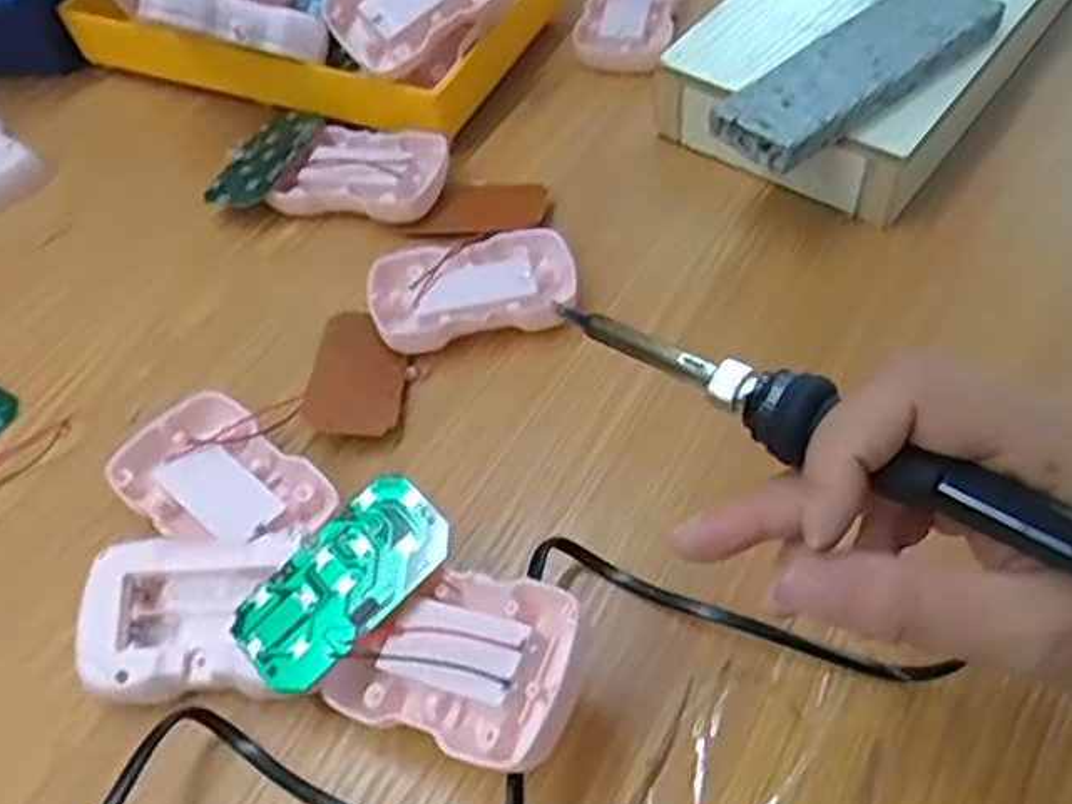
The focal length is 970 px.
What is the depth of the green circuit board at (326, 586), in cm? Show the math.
Endpoints: (253, 665), (432, 502)
Real size ≈ 7.9 cm
Size in the image = √((432 - 253)² + (665 - 502)²) = 242 px
Distance = focal length · real size / size in the image = 970 · 7.9 / 242 = 31.7 cm
